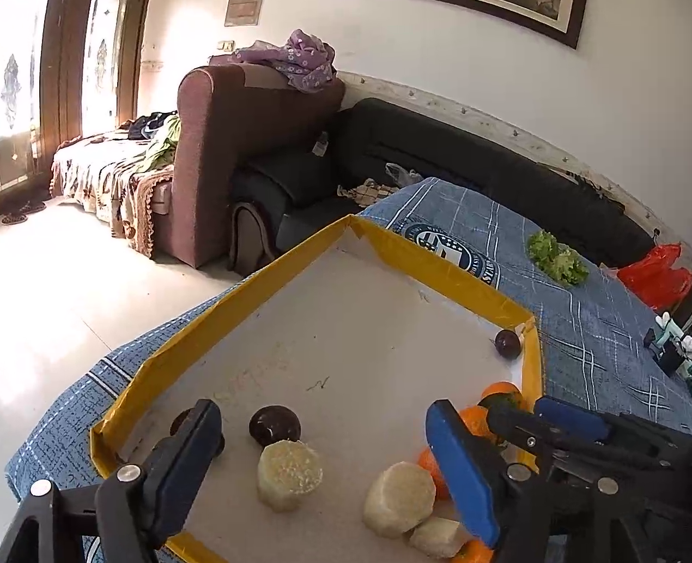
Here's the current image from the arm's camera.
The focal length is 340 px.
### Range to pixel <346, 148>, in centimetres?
160.5

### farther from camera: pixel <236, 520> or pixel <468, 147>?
pixel <468, 147>

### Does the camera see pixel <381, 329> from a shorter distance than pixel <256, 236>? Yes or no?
yes

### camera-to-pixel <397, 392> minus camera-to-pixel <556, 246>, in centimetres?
-33.8

